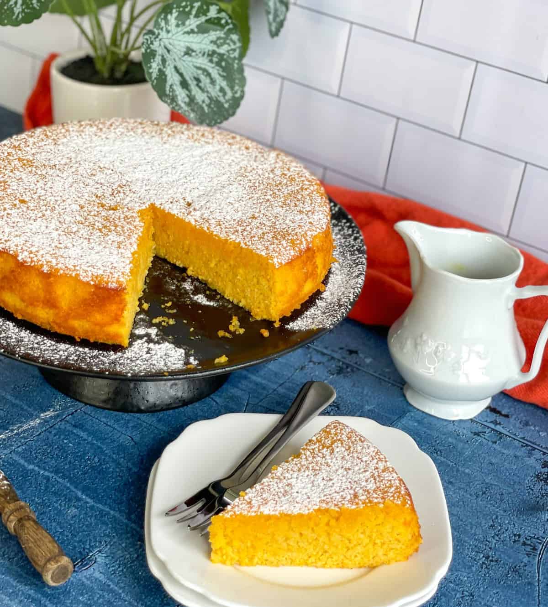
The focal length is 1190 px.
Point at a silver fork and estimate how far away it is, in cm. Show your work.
Position in the image: (244, 470)
Edges: (178, 521), (330, 386)
Span in the image = √((330 - 178)² + (521 - 386)²) = 203 px
True span ≈ 11.2 cm
Distance from the camera = focal length · true span / span in the image = 1190 · 11.2 / 203 = 65.7 cm
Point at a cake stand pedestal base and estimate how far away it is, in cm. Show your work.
Position in the image: (133, 390)
Edges: (45, 379), (215, 390)
Span in the image = √((215 - 45)² + (390 - 379)²) = 170 px
True span ≈ 10.4 cm
Distance from the camera = focal length · true span / span in the image = 1190 · 10.4 / 170 = 72.8 cm
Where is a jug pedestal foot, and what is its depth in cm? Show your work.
Position in the image: (445, 405)
Edges: (405, 397), (482, 410)
Span in the image = √((482 - 405)² + (410 - 397)²) = 78 px
True span ≈ 4.9 cm
Distance from the camera = focal length · true span / span in the image = 1190 · 4.9 / 78 = 74.8 cm
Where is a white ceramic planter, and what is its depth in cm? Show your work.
Position in the image: (101, 97)
Edges: (51, 87), (169, 110)
Span in the image = √((169 - 51)² + (110 - 87)²) = 120 px
True span ≈ 9.4 cm
Distance from the camera = focal length · true span / span in the image = 1190 · 9.4 / 120 = 93.2 cm
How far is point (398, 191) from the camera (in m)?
0.930
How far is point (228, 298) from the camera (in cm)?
74.5
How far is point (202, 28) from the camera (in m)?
0.837
